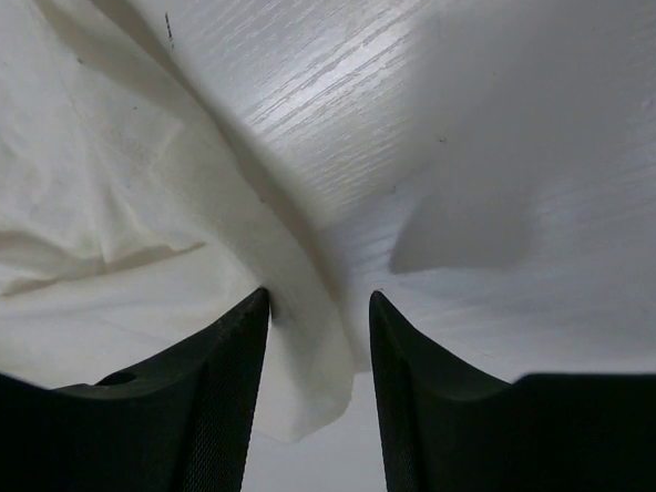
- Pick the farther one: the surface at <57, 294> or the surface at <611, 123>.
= surface at <57, 294>
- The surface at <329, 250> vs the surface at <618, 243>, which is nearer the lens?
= surface at <618, 243>
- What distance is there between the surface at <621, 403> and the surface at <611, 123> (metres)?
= 0.10
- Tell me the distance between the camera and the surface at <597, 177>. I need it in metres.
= 0.11
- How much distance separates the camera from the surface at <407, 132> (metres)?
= 0.12
